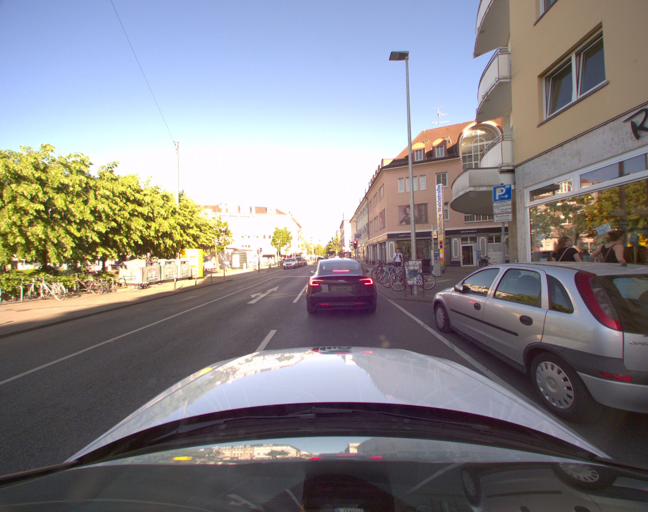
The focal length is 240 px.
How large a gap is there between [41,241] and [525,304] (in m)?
16.1

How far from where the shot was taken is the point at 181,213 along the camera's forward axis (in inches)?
733

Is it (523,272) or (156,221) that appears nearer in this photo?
(523,272)

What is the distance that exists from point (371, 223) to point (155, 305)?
32.6 m

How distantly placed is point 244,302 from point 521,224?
390 inches

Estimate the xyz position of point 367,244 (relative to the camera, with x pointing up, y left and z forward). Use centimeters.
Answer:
(168, -672, 4207)

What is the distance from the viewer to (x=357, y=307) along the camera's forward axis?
18.9 feet

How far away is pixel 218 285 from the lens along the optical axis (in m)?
15.8

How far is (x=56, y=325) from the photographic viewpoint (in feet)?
21.6

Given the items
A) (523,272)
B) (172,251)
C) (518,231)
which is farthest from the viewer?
(172,251)

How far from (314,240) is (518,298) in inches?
2441

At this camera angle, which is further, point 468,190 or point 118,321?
point 468,190

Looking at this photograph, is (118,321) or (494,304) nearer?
(494,304)

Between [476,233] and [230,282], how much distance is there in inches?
916

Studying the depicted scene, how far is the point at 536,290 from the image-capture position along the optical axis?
262cm

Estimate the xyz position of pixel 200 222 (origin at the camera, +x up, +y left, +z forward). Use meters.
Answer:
(2.77, 11.21, 21.15)

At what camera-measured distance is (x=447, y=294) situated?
4.51 meters

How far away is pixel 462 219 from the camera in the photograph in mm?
24686

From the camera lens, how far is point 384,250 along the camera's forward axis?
98.8 feet

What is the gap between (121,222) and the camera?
13249mm

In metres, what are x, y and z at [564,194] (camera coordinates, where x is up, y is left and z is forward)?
(1.66, -6.62, 6.80)

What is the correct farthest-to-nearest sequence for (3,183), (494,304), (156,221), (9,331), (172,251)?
(172,251) > (156,221) > (3,183) > (9,331) > (494,304)

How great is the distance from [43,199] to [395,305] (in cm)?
1443
